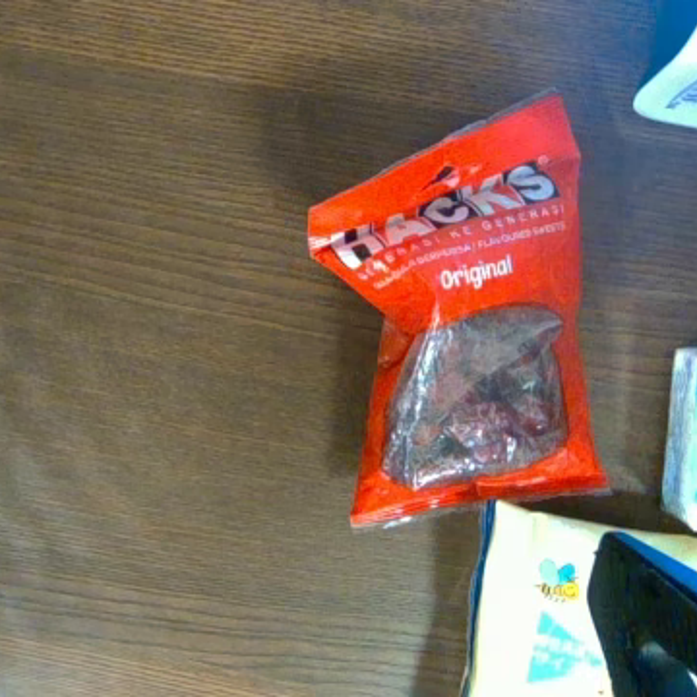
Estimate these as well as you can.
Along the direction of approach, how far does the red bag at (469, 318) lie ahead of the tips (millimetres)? 139 mm
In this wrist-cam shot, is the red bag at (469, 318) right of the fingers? yes
